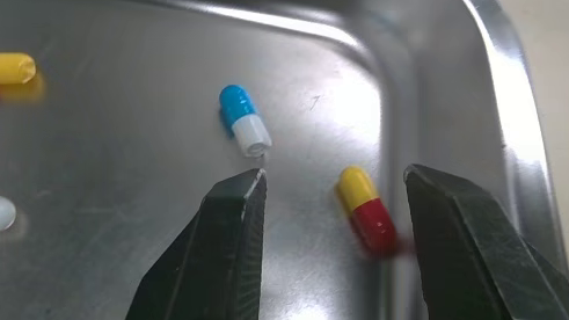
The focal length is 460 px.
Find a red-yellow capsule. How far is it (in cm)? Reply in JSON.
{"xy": [372, 224], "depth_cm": 10.5}
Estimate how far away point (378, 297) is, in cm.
10.0
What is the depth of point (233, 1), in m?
0.134
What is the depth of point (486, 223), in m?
0.071
